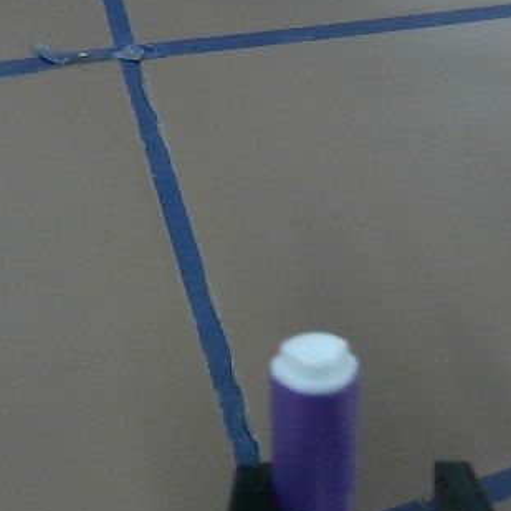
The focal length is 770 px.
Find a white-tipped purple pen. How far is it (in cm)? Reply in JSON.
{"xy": [313, 369], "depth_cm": 13.0}
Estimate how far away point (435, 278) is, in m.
0.332
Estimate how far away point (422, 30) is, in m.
0.417
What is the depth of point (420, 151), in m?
0.369
